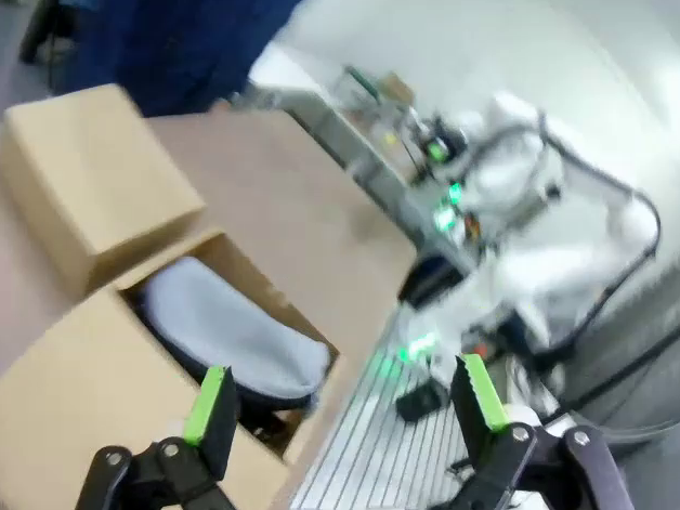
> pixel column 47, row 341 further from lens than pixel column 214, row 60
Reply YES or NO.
NO
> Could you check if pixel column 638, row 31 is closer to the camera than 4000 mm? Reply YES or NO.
YES
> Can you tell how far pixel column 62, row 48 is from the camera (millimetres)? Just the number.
1483
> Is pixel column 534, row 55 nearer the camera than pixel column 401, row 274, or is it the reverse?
pixel column 401, row 274
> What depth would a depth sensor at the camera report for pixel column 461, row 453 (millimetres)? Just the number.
866
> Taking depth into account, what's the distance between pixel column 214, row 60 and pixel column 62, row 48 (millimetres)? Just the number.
1628
